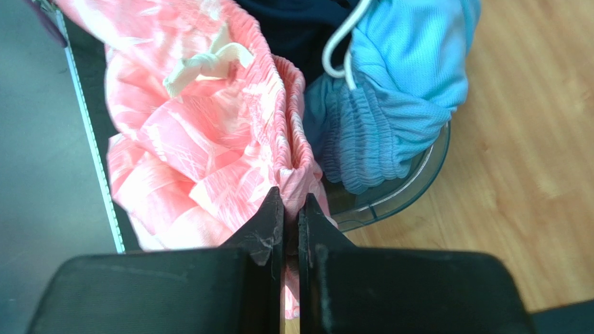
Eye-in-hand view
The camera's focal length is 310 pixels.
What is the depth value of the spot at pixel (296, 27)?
I'd estimate 24.8 centimetres.
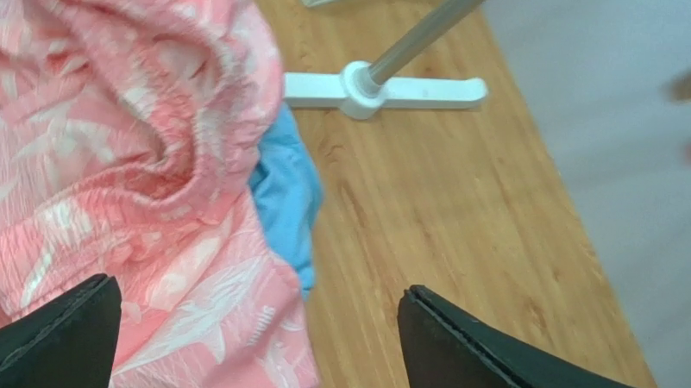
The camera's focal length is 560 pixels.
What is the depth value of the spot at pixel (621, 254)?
I'd estimate 73.1 centimetres.
